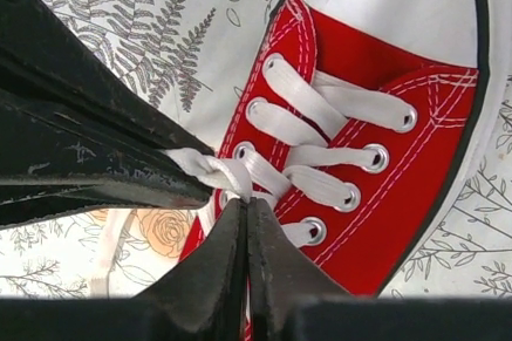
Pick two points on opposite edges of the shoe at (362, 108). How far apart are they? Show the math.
Actual span ≈ 8.4 cm
Edge pixels: (265, 39), (463, 181)
Span in pixels = √((463 − 265)² + (181 − 39)²) = 244 px
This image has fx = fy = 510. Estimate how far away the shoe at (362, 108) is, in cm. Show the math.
Distance = focal length × actual span / span in pixels = 510 × 8.4 / 244 = 17.6 cm
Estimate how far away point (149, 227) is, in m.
0.255
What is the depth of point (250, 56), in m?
0.228
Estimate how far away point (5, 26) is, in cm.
9.1
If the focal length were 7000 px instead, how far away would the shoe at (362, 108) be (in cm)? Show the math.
Distance = focal length × actual span / span in pixels = 7000 × 8.4 / 244 = 241.0 cm
